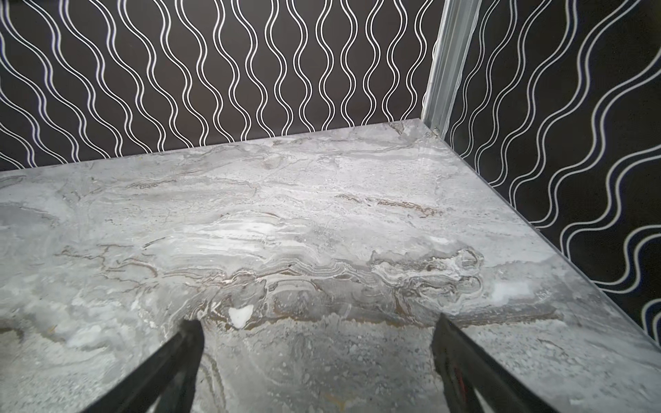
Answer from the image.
distance from camera to the spot at pixel column 114, row 391 (millimeters): 62
the spot at pixel column 448, row 192 vs the spot at pixel column 104, row 388 farther: spot at pixel column 448, row 192
nearer item, the spot at pixel column 112, row 46 vs the spot at pixel column 516, row 45: spot at pixel column 516, row 45
sensor-to-spot at pixel column 553, row 137 distance (millimeters): 257
the spot at pixel column 378, row 191 z-depth (millimeters): 297
